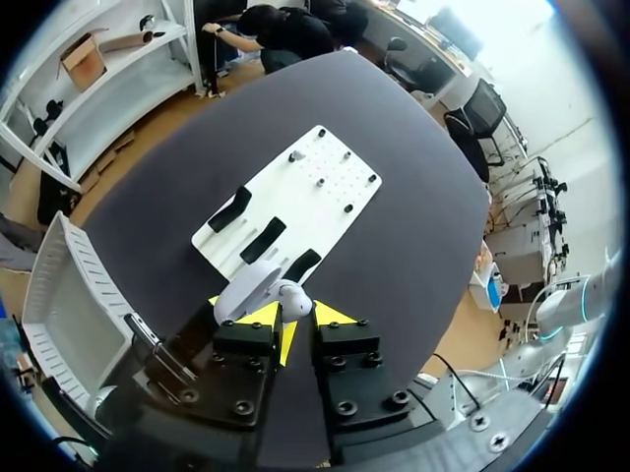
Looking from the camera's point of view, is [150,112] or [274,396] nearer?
[274,396]

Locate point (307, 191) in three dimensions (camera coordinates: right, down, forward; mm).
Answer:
(7, -59, 318)

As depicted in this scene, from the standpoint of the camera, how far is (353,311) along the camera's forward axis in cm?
29.7

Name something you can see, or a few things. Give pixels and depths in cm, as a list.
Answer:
- case (259, 287): 10.4 cm

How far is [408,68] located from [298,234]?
2027 millimetres

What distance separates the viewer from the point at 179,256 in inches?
10.12

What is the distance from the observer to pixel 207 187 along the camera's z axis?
28.8 cm

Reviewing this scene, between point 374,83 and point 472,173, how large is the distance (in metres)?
0.41

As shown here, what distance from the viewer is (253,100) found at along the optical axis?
343mm

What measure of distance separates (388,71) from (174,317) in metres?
2.00

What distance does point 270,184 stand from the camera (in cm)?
30.6

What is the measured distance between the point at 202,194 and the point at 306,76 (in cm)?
36.4

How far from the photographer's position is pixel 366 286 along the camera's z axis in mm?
311

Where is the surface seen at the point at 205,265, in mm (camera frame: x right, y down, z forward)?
(-135, 49, 264)

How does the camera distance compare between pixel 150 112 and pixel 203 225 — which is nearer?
pixel 203 225

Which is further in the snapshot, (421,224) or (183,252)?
(421,224)

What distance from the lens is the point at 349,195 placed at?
0.33 meters

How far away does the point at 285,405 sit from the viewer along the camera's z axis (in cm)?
23.7
